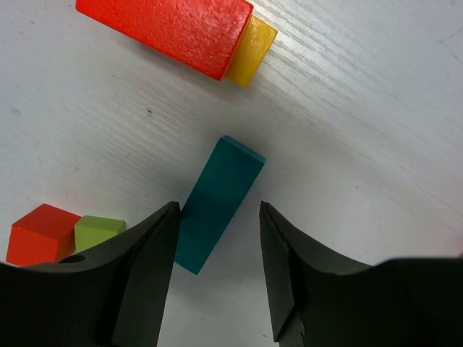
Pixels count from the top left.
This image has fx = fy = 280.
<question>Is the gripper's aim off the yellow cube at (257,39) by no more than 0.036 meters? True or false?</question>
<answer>false</answer>
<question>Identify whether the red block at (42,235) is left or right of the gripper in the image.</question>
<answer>Going by the photo, left.</answer>
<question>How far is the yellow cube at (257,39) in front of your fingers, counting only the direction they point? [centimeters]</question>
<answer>2.9 centimeters forward.</answer>
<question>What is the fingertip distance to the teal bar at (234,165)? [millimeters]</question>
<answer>About 25 millimeters.</answer>
